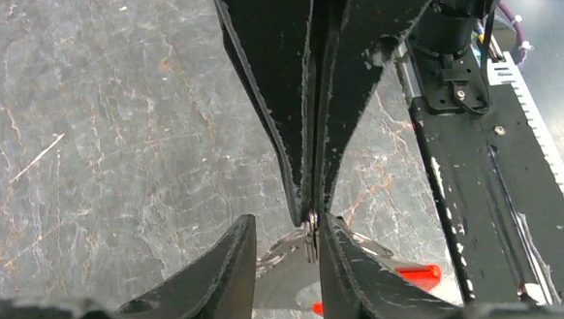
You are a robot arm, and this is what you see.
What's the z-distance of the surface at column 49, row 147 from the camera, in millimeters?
Looks like 439 mm.
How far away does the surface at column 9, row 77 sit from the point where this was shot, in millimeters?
Maybe 494 mm.
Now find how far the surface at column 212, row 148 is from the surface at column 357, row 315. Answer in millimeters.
Around 375 mm, point to point.
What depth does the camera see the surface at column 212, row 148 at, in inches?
About 16.9 in.
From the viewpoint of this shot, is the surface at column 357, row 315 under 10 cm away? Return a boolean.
True
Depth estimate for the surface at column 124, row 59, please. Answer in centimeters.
Approximately 50.3 cm.
